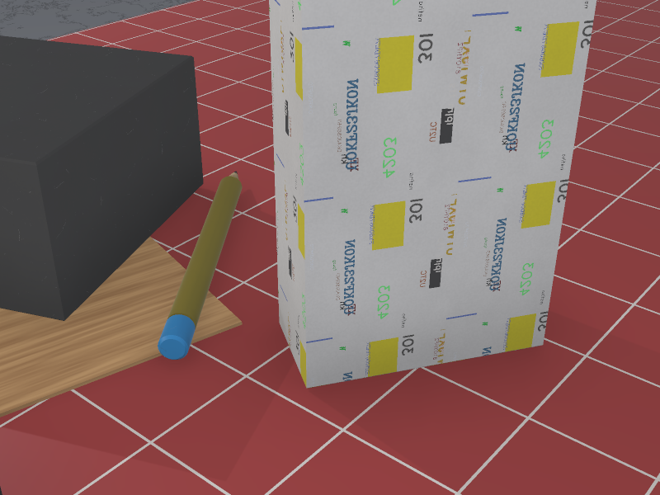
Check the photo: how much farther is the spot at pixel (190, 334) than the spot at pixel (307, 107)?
6.3 cm
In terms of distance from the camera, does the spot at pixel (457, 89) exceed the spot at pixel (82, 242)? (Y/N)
N
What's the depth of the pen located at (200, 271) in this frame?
33.4 cm
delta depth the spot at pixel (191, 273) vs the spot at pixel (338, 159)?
8.0 cm
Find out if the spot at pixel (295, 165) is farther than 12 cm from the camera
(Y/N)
Y
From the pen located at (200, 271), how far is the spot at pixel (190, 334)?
3.6 cm
